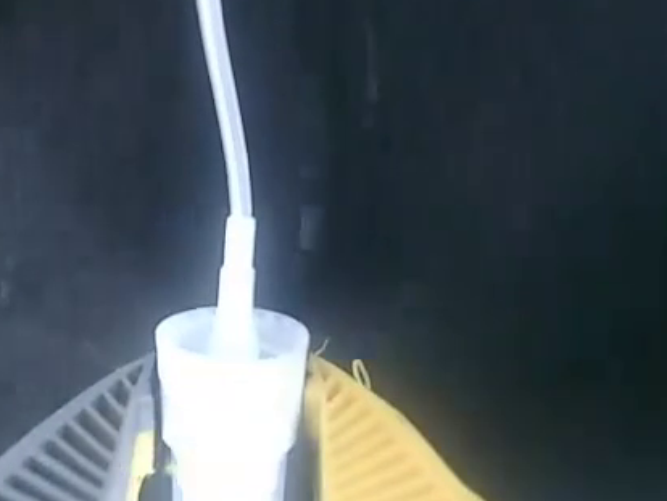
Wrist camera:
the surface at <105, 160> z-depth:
139 millimeters
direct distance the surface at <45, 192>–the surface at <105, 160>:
14 millimeters
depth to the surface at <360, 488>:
102 millimeters
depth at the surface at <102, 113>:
136 millimeters
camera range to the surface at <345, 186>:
139 millimeters
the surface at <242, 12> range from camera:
130 millimeters
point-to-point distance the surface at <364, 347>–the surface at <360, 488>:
51 millimeters
